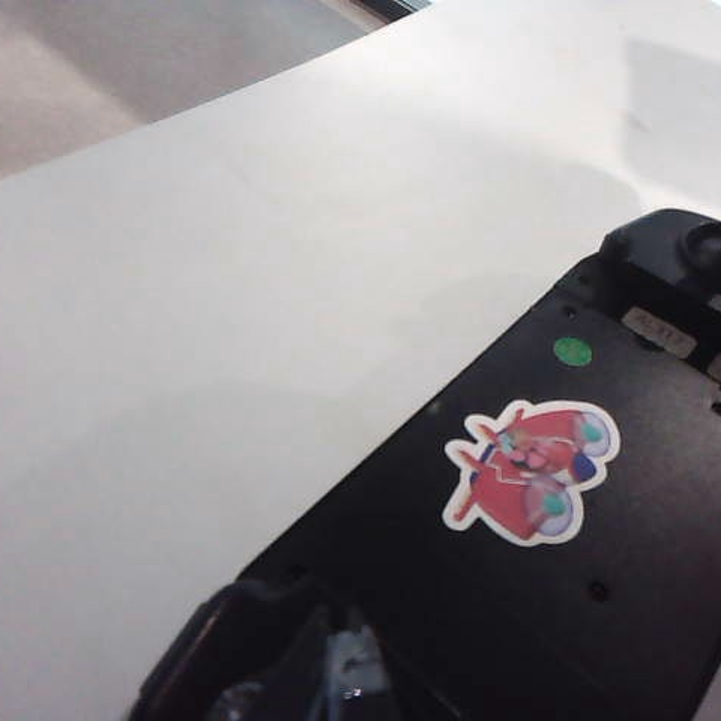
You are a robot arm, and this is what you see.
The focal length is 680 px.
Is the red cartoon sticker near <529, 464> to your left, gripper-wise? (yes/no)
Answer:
No.
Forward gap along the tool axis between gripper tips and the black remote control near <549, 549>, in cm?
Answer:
Roughly 4.4cm.
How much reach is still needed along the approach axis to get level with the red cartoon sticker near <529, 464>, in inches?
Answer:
Roughly 2.5in.
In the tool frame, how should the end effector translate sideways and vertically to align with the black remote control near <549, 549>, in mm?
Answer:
41mm right, then 26mm down.
